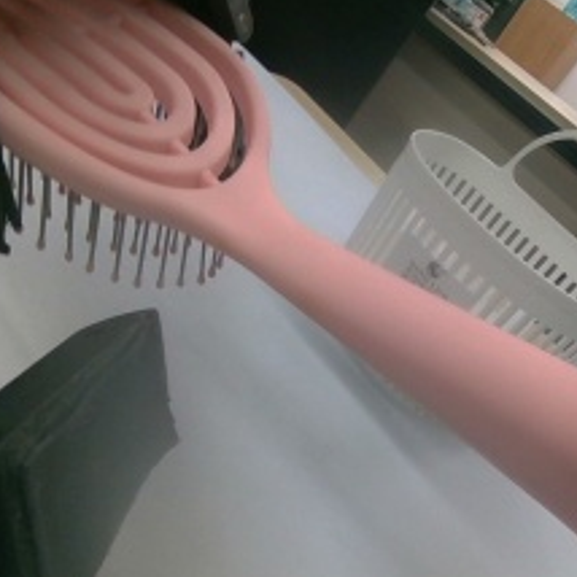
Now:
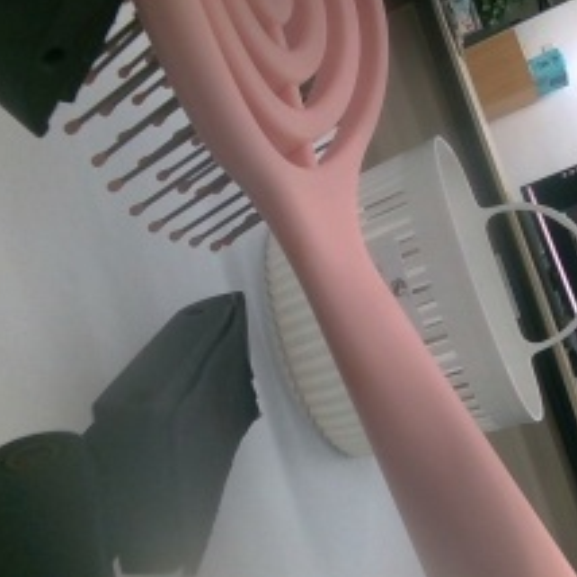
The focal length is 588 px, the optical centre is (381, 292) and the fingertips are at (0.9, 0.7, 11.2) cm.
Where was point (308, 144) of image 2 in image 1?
[204, 172]
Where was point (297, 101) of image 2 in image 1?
[182, 148]
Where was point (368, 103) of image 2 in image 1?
[254, 124]
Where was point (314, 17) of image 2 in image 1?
[176, 91]
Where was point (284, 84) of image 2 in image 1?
[165, 144]
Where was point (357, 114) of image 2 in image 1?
[249, 135]
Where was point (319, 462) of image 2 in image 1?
[443, 446]
